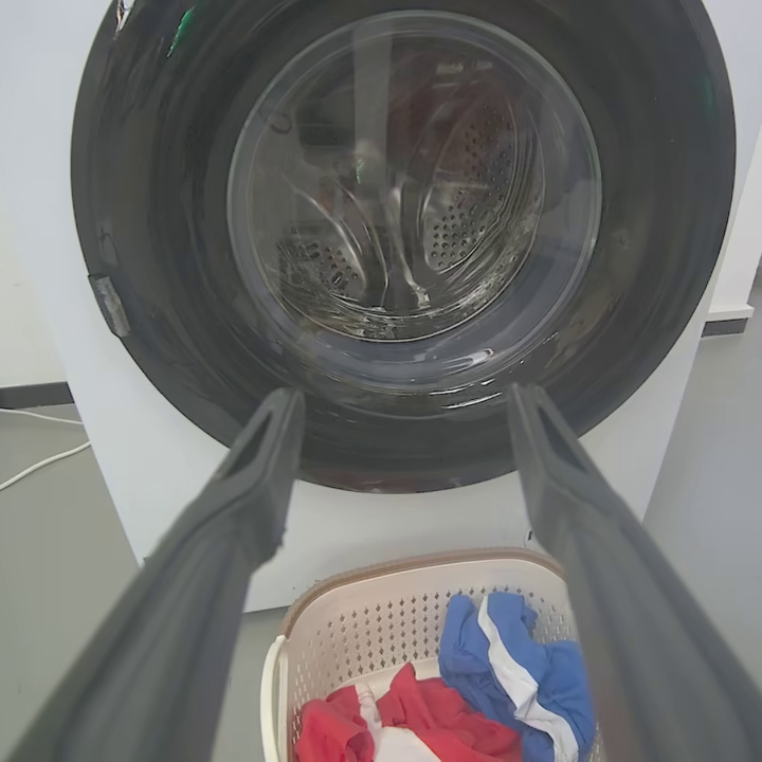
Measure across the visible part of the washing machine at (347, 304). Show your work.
Physical size ≈ 54.0 cm
Endpoints: (42, 304), (704, 304)
Apparent size = 704 - 42 = 662 px
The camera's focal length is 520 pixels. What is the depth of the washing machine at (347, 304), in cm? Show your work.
Distance = focal length · physical size / apparent size = 520 · 54.0 / 662 = 42.4 cm
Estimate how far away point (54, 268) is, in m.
0.384
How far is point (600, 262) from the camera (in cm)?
44.3
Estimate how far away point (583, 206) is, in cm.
43.5
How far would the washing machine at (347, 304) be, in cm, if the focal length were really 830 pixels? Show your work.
Distance = focal length · physical size / apparent size = 830 · 54.0 / 662 = 67.7 cm
